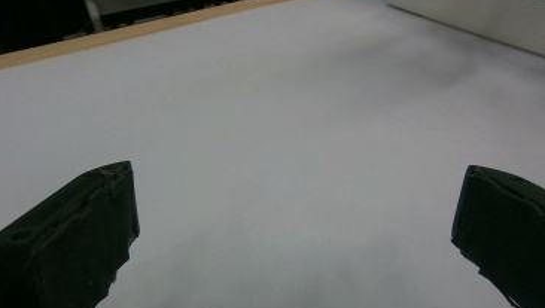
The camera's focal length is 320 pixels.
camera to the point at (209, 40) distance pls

Depth: 14.6 in.

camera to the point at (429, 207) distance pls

Depth: 7.6 in.

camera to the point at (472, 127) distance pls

Depth: 10.0 in.

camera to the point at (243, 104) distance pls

Depth: 10.8 in.

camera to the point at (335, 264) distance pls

Depth: 6.5 in.

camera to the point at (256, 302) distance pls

Depth: 5.9 in.

